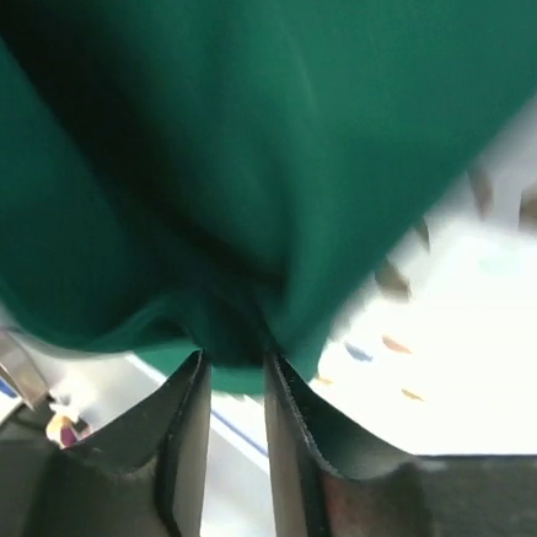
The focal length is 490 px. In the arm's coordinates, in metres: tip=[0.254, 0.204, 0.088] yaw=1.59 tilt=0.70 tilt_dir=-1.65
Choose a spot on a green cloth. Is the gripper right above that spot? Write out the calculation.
Green cloth: at (175, 177)
Spot straight below the gripper: (274, 323)
Error right in the picture ≈ -0.044 m
Error up in the picture ≈ 0.036 m
Picture right, in the arm's axes = (cos(yaw), sin(yaw)) = (cos(1.59), sin(1.59)) = (-0.019, 1.000)
Picture up, in the arm's axes = (-sin(yaw), cos(yaw)) = (-1.000, -0.019)
Move = error right * picture right + error up * picture up = -0.044 * (-0.019, 1.000) + 0.036 * (-1.000, -0.019) = (-0.035, -0.045) m
New position = tip + move = (0.254, 0.204) + (-0.035, -0.045) = (0.219, 0.159) m
Length of the move = sqrt((-0.035)^2 + (-0.045)^2) = 0.057 m
Lined up (within 0.02 m)? 0.057 >= 0.02, so no
